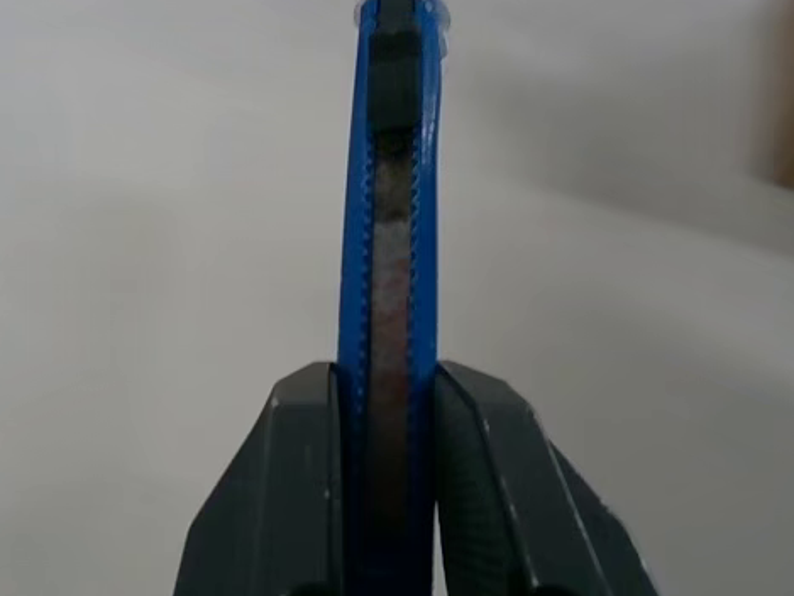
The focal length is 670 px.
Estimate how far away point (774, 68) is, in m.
0.22
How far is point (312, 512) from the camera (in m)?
0.06
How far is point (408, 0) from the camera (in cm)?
11.7
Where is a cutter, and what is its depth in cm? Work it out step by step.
Pixel: (390, 268)
Edge pixels: (340, 316), (436, 318)
Apparent size = √((436 - 340)² + (318 - 316)²) = 96 px
True size ≈ 1.4 cm
Depth = focal length · true size / apparent size = 670 · 1.4 / 96 = 9.8 cm
